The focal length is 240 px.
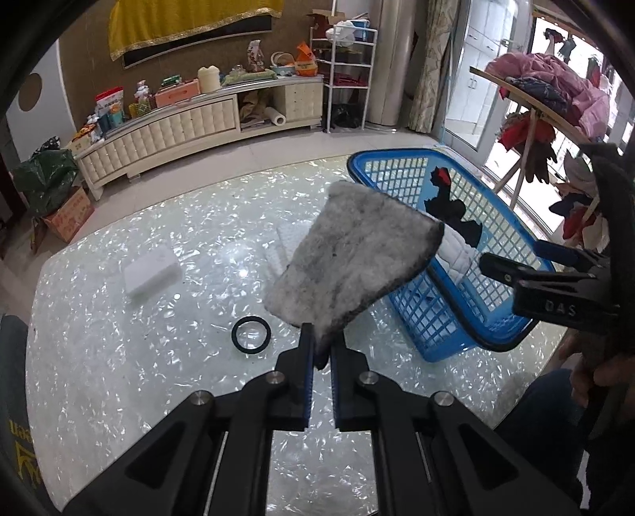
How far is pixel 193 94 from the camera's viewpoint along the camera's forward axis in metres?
1.00

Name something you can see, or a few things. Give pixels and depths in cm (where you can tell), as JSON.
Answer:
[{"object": "grey felt cloth", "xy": [349, 269], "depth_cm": 11.8}, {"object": "black ring", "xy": [251, 335]}, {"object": "white sponge block", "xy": [151, 269], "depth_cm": 29.3}, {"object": "white ribbed cloth", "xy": [283, 243], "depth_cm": 27.9}, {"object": "blue basket", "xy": [437, 318], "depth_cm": 19.7}, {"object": "clothes rack", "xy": [532, 103]}]

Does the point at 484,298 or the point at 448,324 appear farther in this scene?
the point at 484,298

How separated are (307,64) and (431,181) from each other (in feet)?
4.71

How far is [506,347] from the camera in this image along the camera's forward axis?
0.14 metres

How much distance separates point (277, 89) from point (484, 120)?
220.1 cm

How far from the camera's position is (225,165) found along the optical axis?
1248mm

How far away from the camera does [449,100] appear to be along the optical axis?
1.43 m

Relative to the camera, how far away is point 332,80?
4.075ft

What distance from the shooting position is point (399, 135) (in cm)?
165.4

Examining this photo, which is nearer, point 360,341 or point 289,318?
point 289,318

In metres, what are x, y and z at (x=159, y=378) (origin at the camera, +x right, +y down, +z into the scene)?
(-0.194, 0.136, 0.224)

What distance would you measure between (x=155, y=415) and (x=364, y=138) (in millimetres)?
1787

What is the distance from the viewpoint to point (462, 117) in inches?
70.02

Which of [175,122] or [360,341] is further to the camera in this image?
[175,122]

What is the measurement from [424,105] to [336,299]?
2.05 meters

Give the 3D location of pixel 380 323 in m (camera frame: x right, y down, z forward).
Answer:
(0.074, 0.070, 0.288)

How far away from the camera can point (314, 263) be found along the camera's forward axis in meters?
0.13
